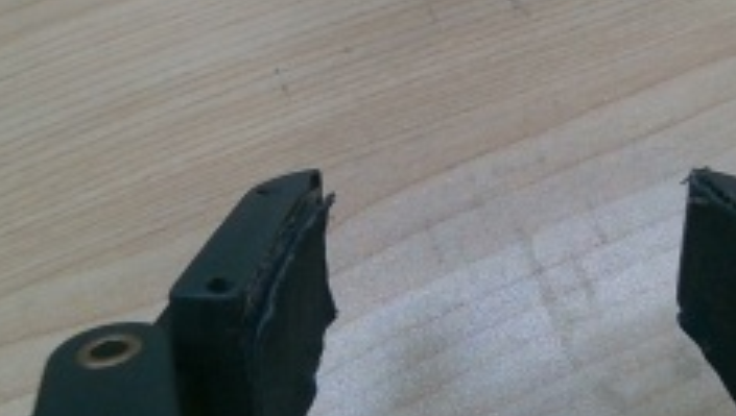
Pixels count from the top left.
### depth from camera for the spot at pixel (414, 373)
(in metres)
0.146

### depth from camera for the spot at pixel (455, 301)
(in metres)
0.149

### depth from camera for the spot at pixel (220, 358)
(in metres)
0.072

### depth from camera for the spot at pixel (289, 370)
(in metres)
0.085

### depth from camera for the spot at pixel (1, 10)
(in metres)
0.208

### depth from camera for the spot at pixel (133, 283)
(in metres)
0.168

